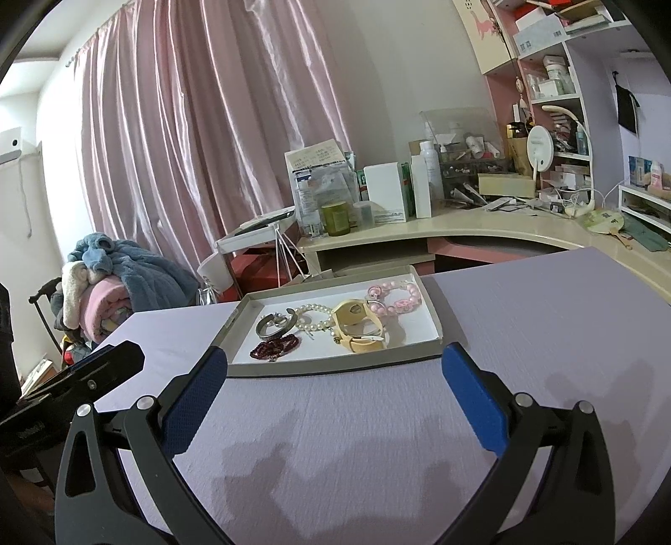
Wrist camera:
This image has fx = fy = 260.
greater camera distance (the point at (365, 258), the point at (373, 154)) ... The point at (373, 154).
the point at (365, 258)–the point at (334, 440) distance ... 64.7 centimetres.
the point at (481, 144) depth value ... 83.8 centimetres.
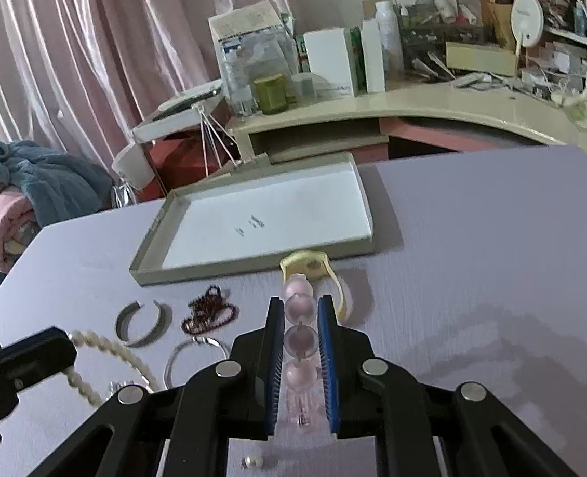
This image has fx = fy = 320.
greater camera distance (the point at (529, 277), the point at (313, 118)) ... The point at (313, 118).
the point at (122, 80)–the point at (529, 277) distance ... 126.5 centimetres.
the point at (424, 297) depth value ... 27.4 centimetres.
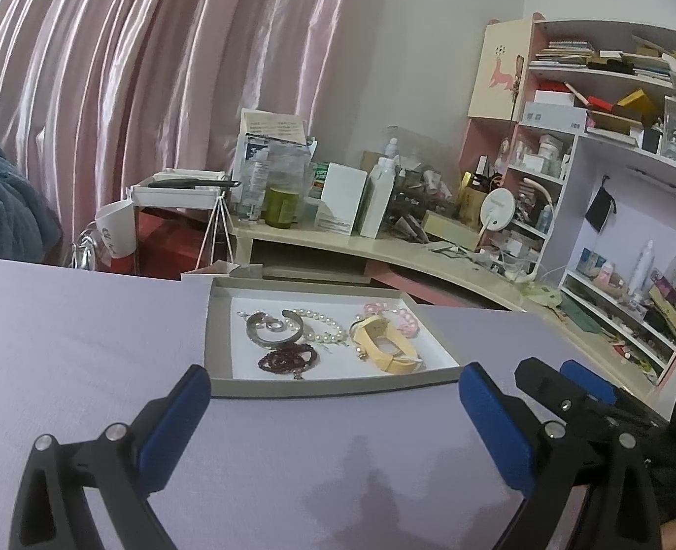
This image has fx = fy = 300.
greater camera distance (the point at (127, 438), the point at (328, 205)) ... The point at (328, 205).
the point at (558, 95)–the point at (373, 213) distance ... 90.4 centimetres.
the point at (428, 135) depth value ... 115.0 centimetres.
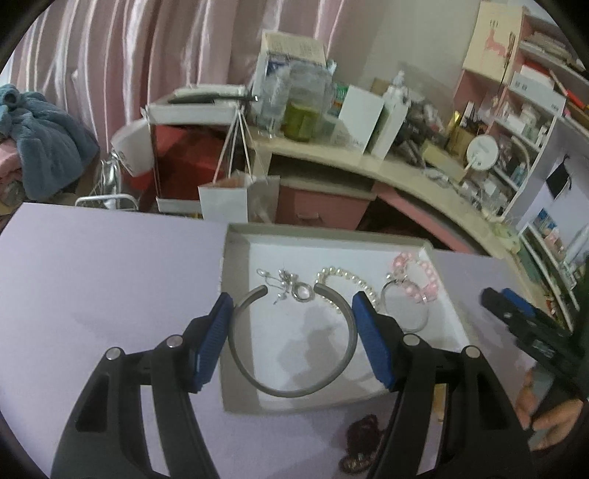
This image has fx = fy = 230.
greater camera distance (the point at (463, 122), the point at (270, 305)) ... The point at (463, 122).
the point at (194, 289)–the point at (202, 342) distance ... 14.8 centimetres.
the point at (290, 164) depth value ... 61.4 centimetres.
